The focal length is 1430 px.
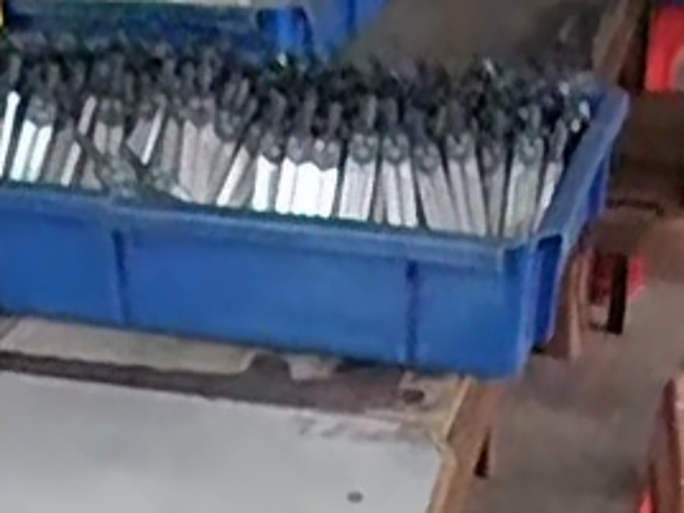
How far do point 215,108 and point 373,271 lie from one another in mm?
133

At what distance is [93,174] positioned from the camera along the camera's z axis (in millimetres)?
727

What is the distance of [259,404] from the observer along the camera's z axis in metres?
0.66

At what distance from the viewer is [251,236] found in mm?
694

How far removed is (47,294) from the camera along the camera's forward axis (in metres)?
0.73

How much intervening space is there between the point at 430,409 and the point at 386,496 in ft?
0.28

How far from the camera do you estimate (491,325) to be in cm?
68.9

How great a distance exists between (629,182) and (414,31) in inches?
15.03

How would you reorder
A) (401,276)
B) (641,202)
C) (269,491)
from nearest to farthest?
(269,491) < (401,276) < (641,202)

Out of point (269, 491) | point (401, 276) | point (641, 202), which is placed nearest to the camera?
point (269, 491)

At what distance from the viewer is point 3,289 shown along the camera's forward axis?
2.424 feet

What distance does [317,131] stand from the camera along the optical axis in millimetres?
731

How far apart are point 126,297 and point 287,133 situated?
0.12 meters

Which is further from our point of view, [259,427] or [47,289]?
[47,289]

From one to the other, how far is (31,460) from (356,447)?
5.46 inches

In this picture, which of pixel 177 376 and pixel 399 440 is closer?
pixel 399 440

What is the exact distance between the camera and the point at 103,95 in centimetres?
77.0

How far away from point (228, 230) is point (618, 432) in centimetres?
153.6

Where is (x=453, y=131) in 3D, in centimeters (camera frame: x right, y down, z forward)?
(5.5, -6.2, 71.6)

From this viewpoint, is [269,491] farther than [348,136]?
No

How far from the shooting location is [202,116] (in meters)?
0.74

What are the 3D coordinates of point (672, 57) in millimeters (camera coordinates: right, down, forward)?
(536, -322, 2326)

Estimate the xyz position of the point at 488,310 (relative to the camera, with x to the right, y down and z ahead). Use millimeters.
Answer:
(70, 26, 684)
